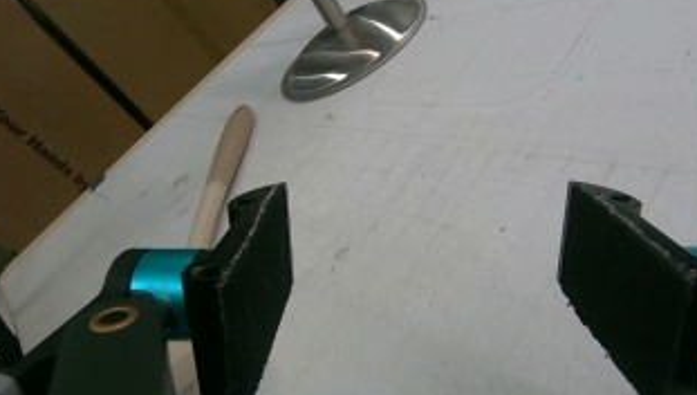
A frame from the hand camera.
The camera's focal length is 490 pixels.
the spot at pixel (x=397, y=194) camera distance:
10 inches
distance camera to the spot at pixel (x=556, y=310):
6 inches
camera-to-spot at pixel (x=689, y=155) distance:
7 inches
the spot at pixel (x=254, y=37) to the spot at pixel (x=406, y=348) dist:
21 inches
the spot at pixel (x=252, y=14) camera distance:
81 inches
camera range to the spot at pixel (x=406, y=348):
7 inches
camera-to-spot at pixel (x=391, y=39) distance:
15 inches
